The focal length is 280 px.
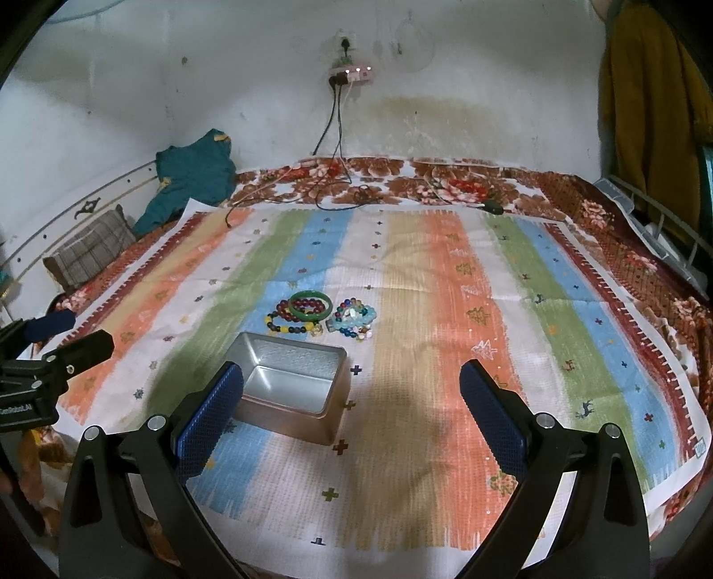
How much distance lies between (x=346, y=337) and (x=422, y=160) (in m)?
0.847

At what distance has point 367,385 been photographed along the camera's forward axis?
325mm

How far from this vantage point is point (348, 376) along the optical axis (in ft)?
1.018

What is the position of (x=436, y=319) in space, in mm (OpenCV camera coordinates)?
(125, 44, 411)

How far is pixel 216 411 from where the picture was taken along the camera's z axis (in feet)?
0.268

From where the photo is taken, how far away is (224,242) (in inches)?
26.12

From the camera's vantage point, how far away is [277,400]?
1.006ft

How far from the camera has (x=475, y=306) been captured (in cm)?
42.6

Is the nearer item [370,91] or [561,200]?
[561,200]

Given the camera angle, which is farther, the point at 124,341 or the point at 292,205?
the point at 292,205

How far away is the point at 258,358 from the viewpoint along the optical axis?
0.346m

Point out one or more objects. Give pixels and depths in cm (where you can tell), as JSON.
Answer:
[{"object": "striped cloth", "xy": [445, 312], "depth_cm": 41.9}, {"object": "green bangle", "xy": [310, 304]}]

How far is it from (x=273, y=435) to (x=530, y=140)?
1.240 m

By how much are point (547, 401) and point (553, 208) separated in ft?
2.553

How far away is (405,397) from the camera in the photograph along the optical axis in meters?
0.308

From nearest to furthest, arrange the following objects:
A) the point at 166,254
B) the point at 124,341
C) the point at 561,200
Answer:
the point at 124,341 → the point at 166,254 → the point at 561,200

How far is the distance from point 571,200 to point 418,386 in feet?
3.124

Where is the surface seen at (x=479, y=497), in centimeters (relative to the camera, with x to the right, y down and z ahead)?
(12.3, 20.5, 19.4)
